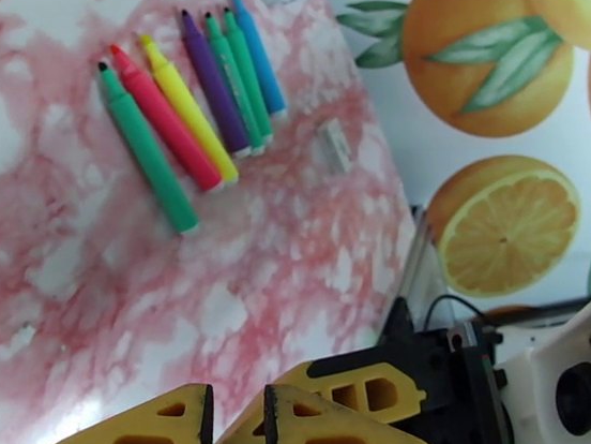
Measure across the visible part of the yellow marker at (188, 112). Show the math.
Physical size ≈ 12.1 cm
Edge pixels: (142, 36), (231, 182)
Apparent size = √((231 − 142)² + (182 − 36)²) = 171 px
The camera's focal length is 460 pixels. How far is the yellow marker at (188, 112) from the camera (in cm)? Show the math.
Distance from the camera = focal length × physical size ÷ apparent size = 460 × 12.1 ÷ 171 = 32.5 cm
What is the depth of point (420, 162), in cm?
68.9
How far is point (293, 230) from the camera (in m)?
0.403
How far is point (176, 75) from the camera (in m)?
0.304
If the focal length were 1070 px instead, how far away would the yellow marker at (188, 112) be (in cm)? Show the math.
Distance from the camera = focal length × physical size ÷ apparent size = 1070 × 12.1 ÷ 171 = 75.7 cm
